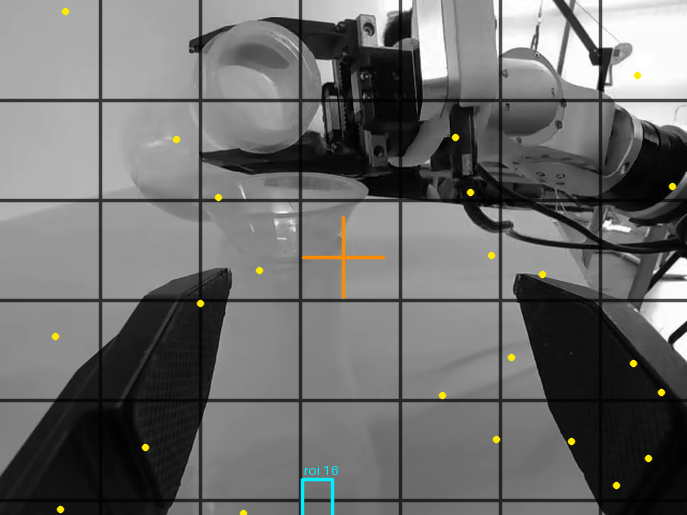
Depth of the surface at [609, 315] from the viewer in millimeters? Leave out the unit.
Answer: 70
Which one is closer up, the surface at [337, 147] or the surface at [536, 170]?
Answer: surface at [337, 147]
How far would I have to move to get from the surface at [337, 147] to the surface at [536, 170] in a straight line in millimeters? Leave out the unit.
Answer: 133
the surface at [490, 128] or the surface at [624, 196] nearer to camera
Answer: surface at [490, 128]
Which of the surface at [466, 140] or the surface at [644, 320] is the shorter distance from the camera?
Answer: surface at [644, 320]
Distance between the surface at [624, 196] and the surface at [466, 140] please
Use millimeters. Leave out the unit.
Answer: 155
